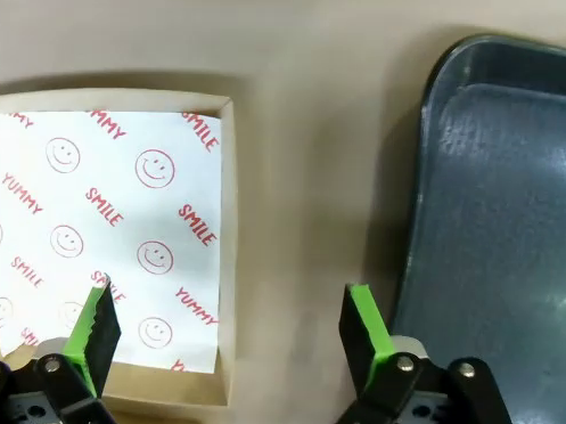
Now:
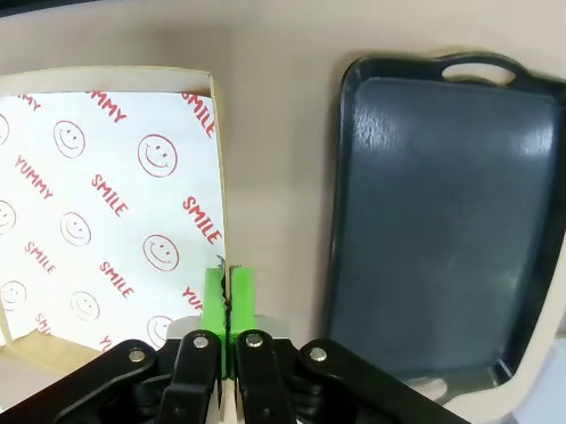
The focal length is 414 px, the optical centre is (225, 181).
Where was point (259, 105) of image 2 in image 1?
[235, 137]
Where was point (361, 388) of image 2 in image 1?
on the gripper
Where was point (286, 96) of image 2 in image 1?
[295, 118]
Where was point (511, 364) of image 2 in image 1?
out of view
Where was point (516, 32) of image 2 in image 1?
out of view
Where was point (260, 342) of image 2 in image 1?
on the gripper
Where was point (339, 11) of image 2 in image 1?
out of view
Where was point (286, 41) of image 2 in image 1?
out of view
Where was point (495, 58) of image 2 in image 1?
out of view
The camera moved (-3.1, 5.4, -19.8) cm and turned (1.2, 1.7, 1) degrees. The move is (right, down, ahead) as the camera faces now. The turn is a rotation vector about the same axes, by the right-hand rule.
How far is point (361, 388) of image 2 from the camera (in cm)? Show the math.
Match in image 1: it moves with the camera, so can't triangulate
Estimated depth ~ 8.3 cm
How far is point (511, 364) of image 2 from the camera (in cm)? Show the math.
Match in image 1: out of view, so can't triangulate
Estimated depth ~ 41.2 cm
